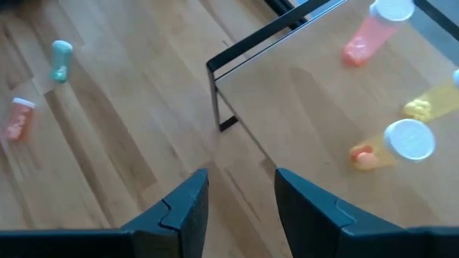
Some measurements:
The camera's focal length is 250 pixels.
Turning the picture 90 degrees clockwise into portrait, which half would hold the yellow bottle at (438, 102), the top or bottom? Answer: Bottom.
Looking through the camera, which side of the yellow bottle at (438, 102) does the pink bottle at (367, 41) sit on, right or left? Answer: Left.
If the robot must leave behind whichever item appears nearer the bottom of the photo, which of the pink bottle at (367, 41) or the white cap at (409, 138) does it take? Answer: The pink bottle.
Which side edge of the image, left or right, would the white cap at (409, 138) reach if pushed sideways along the longest route out? Answer: Left.
